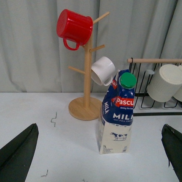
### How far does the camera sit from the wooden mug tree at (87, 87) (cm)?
About 48.1 cm

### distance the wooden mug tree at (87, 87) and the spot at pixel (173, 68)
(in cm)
About 25.8 cm

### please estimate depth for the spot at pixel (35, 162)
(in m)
About 0.350 m

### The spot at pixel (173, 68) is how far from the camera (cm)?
About 45.3 cm

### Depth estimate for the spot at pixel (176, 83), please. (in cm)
About 42.3 cm

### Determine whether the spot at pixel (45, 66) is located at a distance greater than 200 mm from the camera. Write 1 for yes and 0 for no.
1

